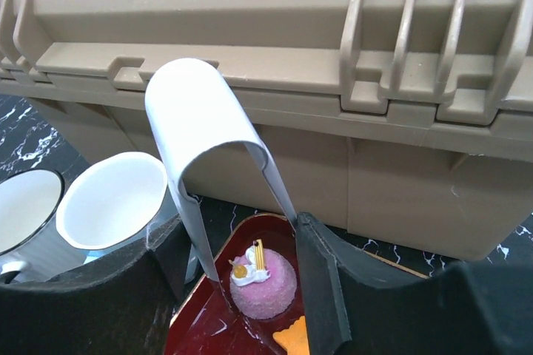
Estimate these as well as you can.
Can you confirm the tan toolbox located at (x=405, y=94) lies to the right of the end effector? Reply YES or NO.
YES.
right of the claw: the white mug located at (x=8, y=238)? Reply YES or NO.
NO.
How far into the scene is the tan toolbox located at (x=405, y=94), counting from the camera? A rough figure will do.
About 126 millimeters.
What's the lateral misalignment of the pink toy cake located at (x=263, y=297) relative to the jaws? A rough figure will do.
Close to 12 millimeters to the right.
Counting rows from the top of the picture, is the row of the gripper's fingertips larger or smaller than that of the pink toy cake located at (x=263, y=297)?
The row number is smaller for the gripper's fingertips.
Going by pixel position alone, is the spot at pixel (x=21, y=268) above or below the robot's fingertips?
The spot at pixel (x=21, y=268) appears below the robot's fingertips in the photo.
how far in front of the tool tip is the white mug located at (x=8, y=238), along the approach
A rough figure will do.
42 millimeters along the approach axis.
